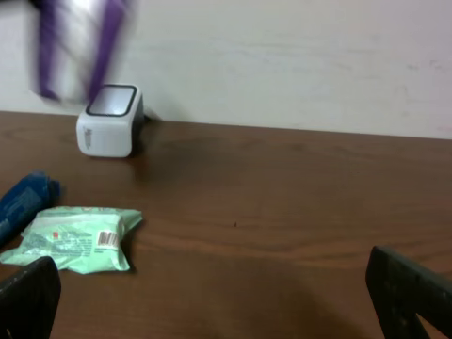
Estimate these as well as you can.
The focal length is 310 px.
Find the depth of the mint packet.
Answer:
30.0 cm
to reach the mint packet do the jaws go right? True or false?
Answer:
false
